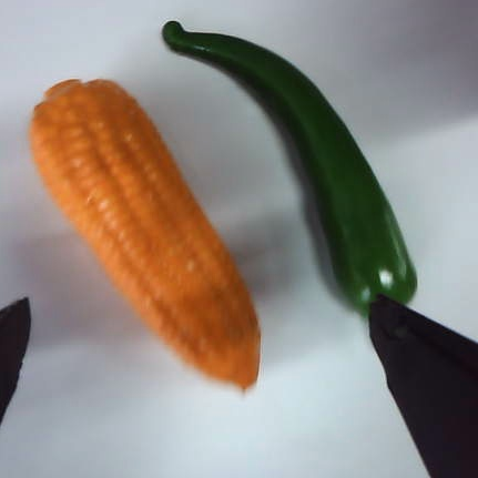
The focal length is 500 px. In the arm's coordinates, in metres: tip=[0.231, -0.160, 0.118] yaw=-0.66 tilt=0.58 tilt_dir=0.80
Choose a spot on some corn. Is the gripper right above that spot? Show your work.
Corn: pixel (141, 224)
Where the gripper would land: (193, 316)
Offset right in the picture ≈ -0.019 m
Offset up in the picture ≈ 0.031 m
Picture right, in the arm's axes = (cos(yaw), sin(yaw)) = (cos(-0.66), sin(-0.66)) = (0.790, -0.613)
Picture up, in the arm's axes = (-sin(yaw), cos(yaw)) = (0.613, 0.790)
Move = offset right · picture right + offset up · picture up = -0.019 · (0.790, -0.613) + 0.031 · (0.613, 0.790) = (0.004, 0.036) m
Target = tip + move = (0.231, -0.160) + (0.004, 0.036) = (0.235, -0.124) m
Distance to move = √(0.004² + 0.036²) = 0.036 m
Lined up (within 0.02 m)? 0.036 ≥ 0.02, so no
